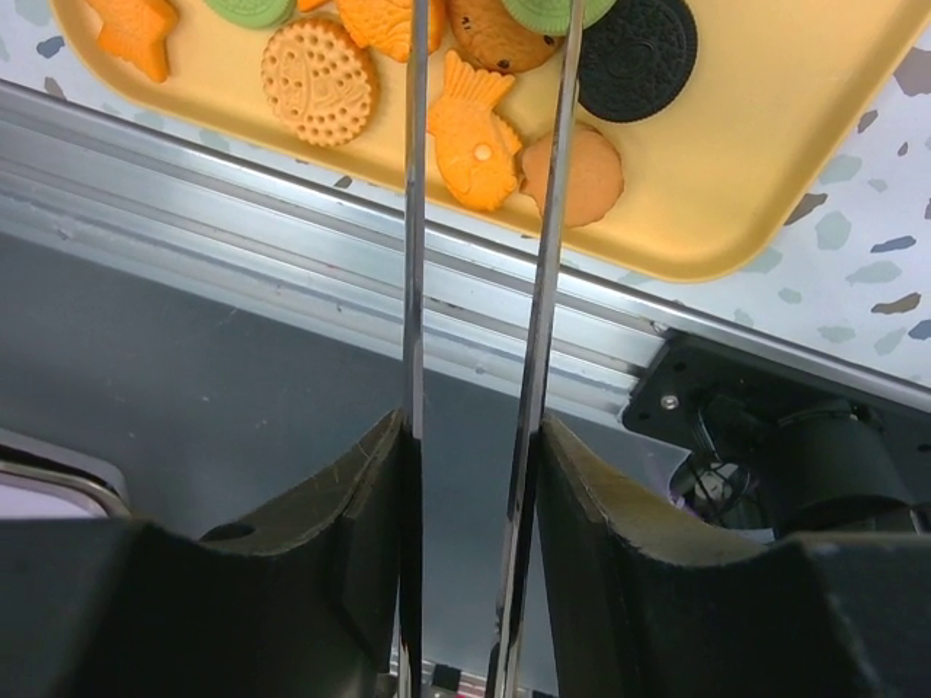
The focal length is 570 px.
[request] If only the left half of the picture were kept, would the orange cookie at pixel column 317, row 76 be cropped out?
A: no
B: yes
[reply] A
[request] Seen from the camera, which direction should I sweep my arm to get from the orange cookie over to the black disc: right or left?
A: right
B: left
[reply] A
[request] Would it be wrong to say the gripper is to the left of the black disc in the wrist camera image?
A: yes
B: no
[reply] B
